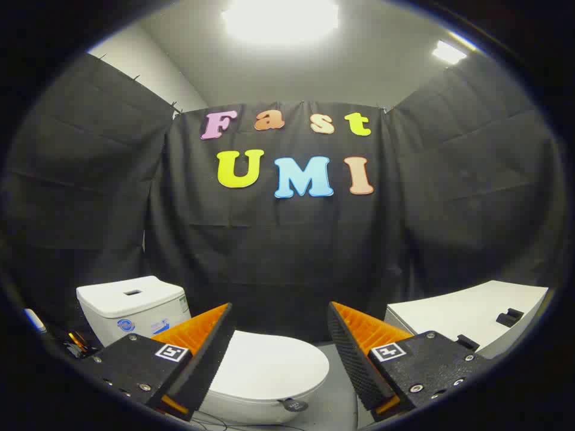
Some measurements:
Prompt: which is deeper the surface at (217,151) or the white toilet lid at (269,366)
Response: The surface at (217,151)

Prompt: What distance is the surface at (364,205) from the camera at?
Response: About 1149 mm

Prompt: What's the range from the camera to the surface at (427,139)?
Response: About 900 mm

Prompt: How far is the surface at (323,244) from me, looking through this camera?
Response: About 1126 mm

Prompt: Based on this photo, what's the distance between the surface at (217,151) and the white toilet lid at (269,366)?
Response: About 1327 mm

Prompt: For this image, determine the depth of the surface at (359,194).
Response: About 1163 mm

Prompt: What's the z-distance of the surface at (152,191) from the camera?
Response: About 1084 mm

